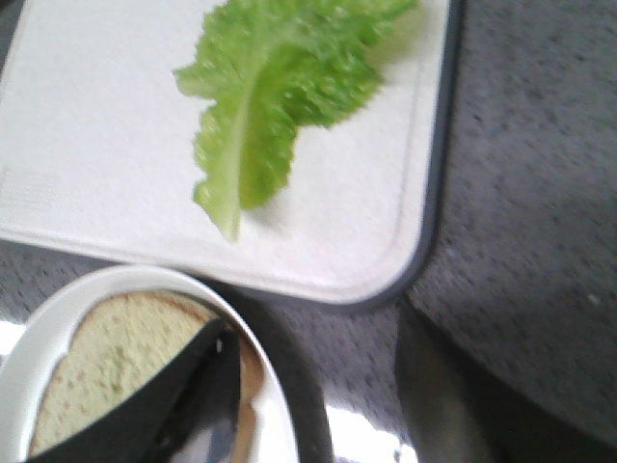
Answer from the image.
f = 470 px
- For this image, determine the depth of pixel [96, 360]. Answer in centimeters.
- That's 22.8 cm.
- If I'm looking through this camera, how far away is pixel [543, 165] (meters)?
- Maybe 0.207 m.
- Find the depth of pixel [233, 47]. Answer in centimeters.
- 26.0 cm from the camera.
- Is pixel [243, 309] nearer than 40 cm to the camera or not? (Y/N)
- Y
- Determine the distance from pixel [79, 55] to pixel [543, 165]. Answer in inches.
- Roughly 11.4 in.
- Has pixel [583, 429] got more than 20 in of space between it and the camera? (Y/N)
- N
